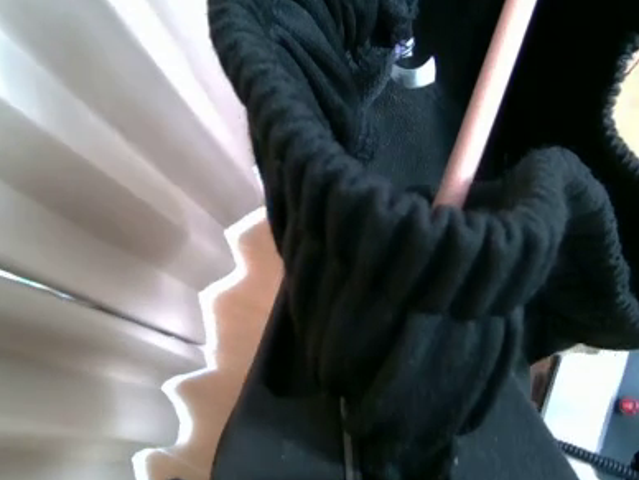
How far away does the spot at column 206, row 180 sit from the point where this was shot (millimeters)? ~1157 millimeters
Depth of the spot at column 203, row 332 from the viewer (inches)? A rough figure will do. ~54 inches
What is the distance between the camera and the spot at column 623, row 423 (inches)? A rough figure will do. ~36 inches
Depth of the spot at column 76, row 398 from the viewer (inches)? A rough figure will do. ~40 inches
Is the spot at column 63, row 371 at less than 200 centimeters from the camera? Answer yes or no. Yes
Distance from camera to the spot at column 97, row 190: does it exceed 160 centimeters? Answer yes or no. No
